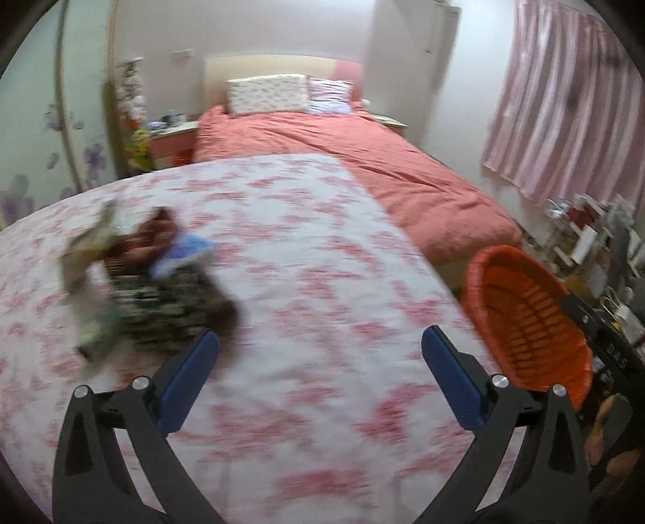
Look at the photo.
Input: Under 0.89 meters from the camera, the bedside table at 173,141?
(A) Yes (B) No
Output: B
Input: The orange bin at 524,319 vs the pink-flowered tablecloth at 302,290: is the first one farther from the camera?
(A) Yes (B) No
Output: A
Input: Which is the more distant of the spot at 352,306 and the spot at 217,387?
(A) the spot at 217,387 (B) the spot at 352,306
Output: B
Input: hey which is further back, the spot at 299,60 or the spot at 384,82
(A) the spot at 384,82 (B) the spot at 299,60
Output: A
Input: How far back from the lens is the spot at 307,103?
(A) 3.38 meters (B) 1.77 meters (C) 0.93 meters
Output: B
